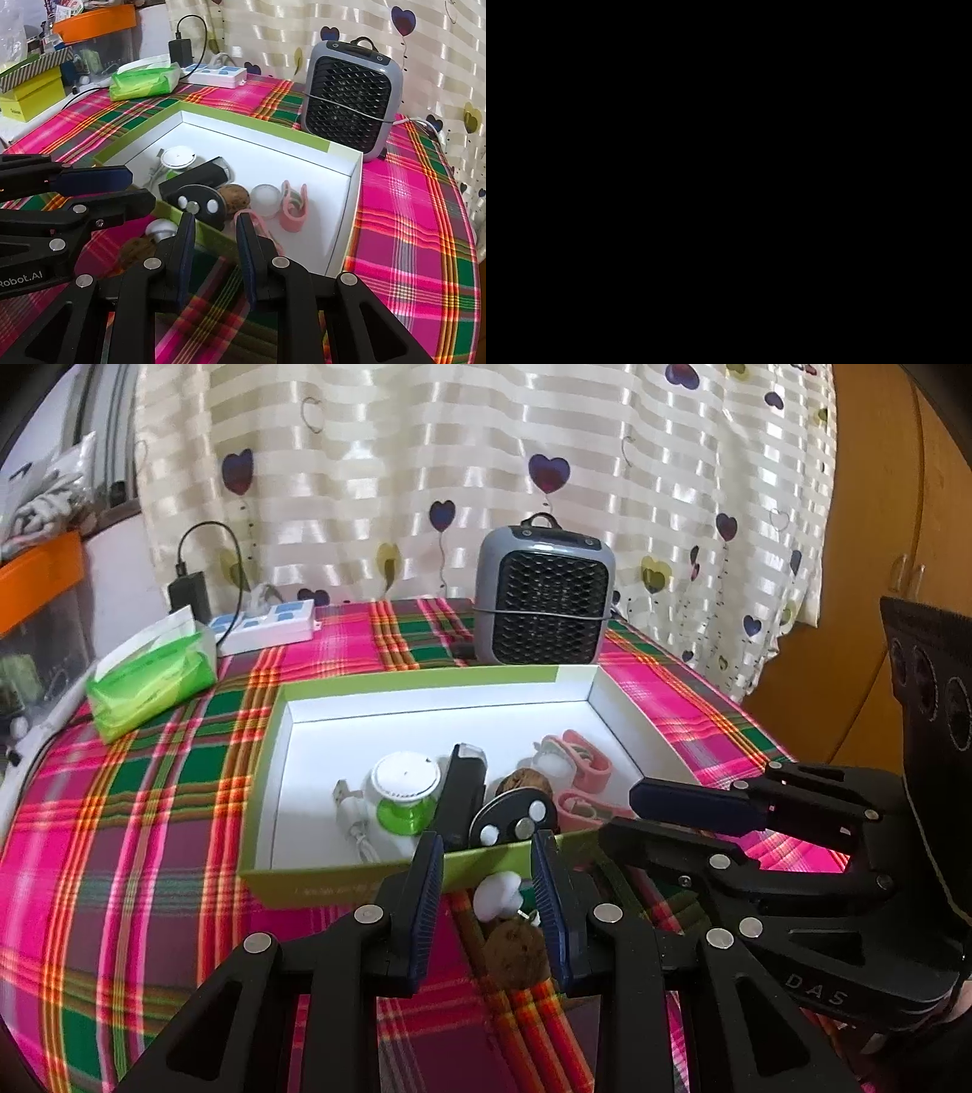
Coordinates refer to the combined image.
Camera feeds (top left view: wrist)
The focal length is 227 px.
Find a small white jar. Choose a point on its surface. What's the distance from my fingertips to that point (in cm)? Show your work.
Where the fingertips would meet: at (215, 225), depth ≈ 12.9 cm
Small white jar: at (265, 200), depth ≈ 18.2 cm
Forward = object depth - fingertip depth = 18.2 - 12.9 = 5.3 cm
Right of the fingertips ≈ 4.1 cm
Down from the fingertips ≈ -0.6 cm
Straight-line distance = sqrt(forward^2 + right^2 + down^2) = sqrt(5.3^2 + 4.1^2 + (-0.6)^2) = 6.7 cm
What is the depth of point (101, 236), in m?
0.178
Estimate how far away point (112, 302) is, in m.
0.062
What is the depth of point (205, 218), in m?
0.168
